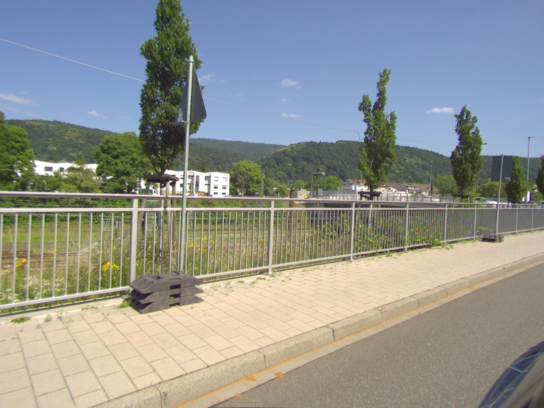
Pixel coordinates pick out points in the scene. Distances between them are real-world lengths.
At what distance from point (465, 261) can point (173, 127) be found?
7006 millimetres

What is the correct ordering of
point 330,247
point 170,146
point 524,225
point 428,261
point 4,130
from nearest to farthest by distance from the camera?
point 170,146 → point 428,261 → point 330,247 → point 524,225 → point 4,130

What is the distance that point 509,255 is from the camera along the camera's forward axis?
30.5 ft

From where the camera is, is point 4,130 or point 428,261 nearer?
point 428,261

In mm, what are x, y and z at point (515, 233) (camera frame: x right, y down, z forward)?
(10382, 1220, 15254)

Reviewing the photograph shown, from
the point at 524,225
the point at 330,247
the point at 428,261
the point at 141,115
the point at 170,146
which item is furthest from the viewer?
the point at 524,225

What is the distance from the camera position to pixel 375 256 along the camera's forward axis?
8280 mm

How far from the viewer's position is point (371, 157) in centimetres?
1103

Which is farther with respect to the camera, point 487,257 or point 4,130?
point 4,130

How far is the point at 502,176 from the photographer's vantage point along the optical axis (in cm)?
1261

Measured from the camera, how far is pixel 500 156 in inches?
500

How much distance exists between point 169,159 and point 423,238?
7431mm

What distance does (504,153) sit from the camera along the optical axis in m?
12.5

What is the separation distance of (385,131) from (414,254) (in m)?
3.97

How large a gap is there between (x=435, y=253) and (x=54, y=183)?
75036 millimetres

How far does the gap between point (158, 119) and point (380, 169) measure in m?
7.22

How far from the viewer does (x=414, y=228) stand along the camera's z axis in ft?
31.3

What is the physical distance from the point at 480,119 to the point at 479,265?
10102mm

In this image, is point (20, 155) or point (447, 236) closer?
point (447, 236)

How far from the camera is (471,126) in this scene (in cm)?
1544

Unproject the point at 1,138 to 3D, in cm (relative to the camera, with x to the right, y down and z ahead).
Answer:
(-5319, -1249, 6265)

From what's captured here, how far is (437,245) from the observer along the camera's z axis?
10.3 metres

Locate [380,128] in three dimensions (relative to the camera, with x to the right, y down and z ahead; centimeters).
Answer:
(351, -238, 1125)
